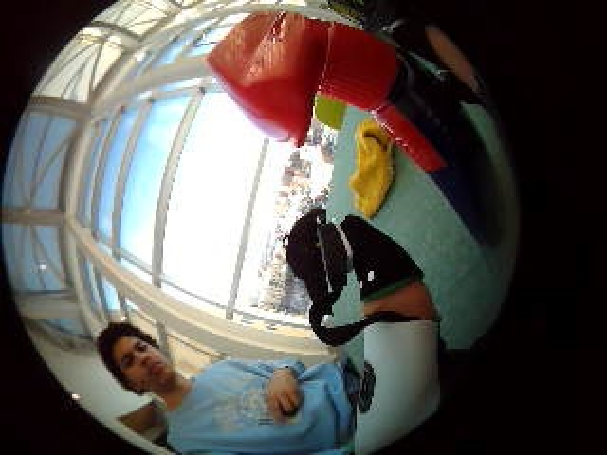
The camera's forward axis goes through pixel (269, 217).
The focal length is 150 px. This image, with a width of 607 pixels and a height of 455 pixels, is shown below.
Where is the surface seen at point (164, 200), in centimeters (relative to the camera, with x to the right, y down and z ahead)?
(-148.5, -24.9, 178.9)

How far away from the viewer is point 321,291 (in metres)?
0.716

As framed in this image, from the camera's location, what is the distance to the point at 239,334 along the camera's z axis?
3.663ft

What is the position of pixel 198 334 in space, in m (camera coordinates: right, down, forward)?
(-0.670, 1.110, 1.055)

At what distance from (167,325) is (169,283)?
2.230ft

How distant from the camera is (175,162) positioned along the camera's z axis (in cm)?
179.0

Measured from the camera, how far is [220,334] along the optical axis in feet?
3.449

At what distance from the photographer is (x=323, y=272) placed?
0.729 metres

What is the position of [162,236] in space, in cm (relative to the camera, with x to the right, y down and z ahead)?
(-152.1, 26.4, 178.7)

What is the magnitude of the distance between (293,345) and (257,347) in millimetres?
349

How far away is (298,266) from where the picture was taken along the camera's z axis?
80.9cm

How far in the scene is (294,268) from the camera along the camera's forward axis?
0.806m

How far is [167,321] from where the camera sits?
3.611ft

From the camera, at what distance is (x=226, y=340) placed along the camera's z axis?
1026 millimetres
